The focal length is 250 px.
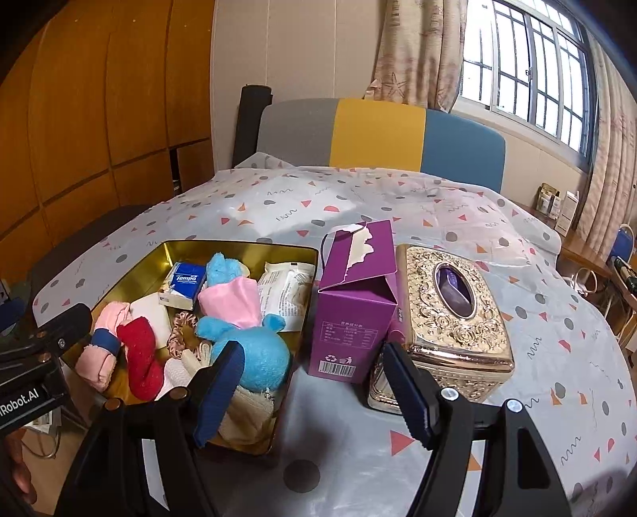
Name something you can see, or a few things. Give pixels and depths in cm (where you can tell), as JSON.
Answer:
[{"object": "white sachet", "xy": [287, 290], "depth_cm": 29.8}, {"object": "blue plush toy", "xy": [255, 346], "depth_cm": 19.6}, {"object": "patterned tablecloth", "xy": [518, 358]}, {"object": "purple carton", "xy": [354, 314], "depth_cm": 18.2}, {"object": "ornate gold tissue box", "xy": [458, 318], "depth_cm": 17.9}]

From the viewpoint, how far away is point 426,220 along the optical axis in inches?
23.19

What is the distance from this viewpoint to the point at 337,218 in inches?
22.47

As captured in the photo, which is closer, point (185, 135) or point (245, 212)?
point (245, 212)

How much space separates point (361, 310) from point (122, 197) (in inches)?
48.36

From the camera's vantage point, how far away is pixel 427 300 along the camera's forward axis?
0.20 metres

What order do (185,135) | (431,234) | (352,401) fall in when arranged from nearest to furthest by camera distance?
(352,401) < (431,234) < (185,135)

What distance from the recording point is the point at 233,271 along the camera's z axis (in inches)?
10.41

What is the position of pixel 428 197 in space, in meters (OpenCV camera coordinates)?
(0.366, -0.255, 0.686)

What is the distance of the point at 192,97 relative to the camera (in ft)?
3.38

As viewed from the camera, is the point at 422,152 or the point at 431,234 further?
the point at 422,152

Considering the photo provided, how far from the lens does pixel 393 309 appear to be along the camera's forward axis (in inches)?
6.83

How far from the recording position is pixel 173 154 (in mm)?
1087

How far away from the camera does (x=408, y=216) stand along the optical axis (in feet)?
2.04

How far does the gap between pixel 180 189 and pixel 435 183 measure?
1317 millimetres

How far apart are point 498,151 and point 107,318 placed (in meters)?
1.30

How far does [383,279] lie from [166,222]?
1.902ft

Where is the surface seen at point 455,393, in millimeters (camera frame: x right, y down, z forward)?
(50, 40, 67)
